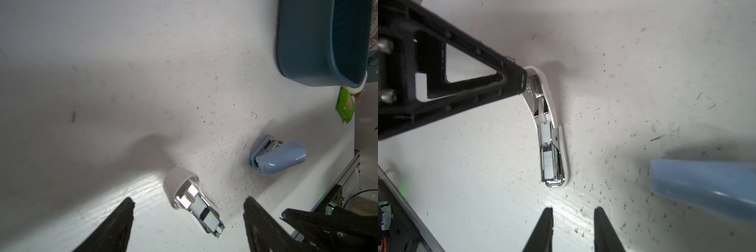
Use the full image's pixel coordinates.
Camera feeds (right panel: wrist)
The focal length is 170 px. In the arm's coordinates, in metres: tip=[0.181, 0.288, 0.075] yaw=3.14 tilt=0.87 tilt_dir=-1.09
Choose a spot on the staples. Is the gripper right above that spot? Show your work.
Staples: pixel (548, 165)
Spot straight below the gripper: (605, 199)
Offset right in the picture ≈ -0.048 m
Offset up in the picture ≈ 0.027 m
Picture right, in the arm's axes = (cos(yaw), sin(yaw)) = (cos(3.14), sin(3.14)) = (-1.000, 0.002)
Picture up, in the arm's axes = (-sin(yaw), cos(yaw)) = (-0.002, -1.000)
Move = offset right × picture right + offset up × picture up = -0.048 × (-1.000, 0.002) + 0.027 × (-0.002, -1.000) = (0.048, -0.027) m
Goal = tip + move = (0.181, 0.288) + (0.048, -0.027) = (0.229, 0.261) m
Length of the move = √(0.048² + (-0.027)²) = 0.055 m
Lined up (within 0.02 m)? 0.055 ≥ 0.02, so no
